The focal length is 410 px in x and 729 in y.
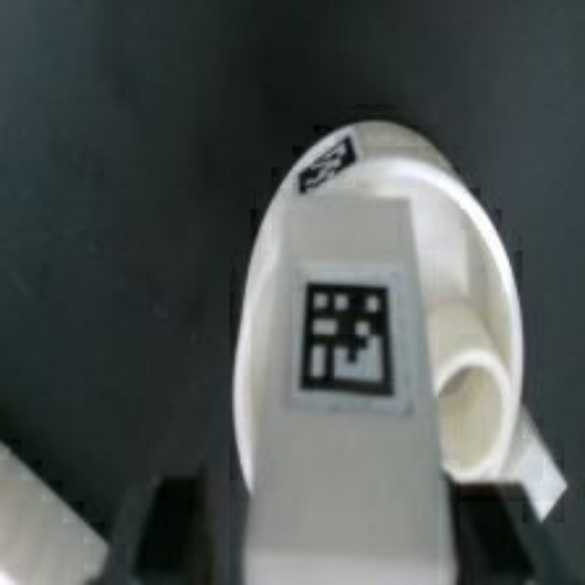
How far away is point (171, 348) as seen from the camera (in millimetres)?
173

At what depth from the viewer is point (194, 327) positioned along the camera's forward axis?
0.171 metres

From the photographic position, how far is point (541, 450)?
0.156 metres

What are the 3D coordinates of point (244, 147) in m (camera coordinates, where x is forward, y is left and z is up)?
(0.155, 0.020, 0.030)

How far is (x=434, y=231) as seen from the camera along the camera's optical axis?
0.158 meters

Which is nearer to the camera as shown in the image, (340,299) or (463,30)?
(340,299)

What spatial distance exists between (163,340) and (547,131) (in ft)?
0.519

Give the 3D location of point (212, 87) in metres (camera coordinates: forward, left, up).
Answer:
(0.149, 0.030, 0.041)

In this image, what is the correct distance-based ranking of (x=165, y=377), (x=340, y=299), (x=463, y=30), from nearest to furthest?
(x=340, y=299)
(x=463, y=30)
(x=165, y=377)

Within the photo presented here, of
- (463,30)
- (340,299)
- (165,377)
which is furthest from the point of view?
(165,377)

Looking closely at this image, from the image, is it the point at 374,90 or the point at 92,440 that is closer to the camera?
the point at 374,90

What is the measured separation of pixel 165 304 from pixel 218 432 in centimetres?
4.0

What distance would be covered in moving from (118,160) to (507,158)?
0.147m

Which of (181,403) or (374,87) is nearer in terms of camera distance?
(374,87)

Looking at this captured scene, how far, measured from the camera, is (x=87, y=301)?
0.547ft

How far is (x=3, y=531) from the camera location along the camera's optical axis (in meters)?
0.165

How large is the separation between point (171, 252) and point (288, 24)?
0.067 m

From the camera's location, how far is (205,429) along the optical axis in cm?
18.3

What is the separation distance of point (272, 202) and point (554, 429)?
5.59 inches

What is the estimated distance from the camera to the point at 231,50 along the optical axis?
14.7cm

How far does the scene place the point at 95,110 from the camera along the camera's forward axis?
150 mm

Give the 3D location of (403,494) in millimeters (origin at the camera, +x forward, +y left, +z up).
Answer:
(71, -18, -20)

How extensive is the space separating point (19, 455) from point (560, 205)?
0.235m
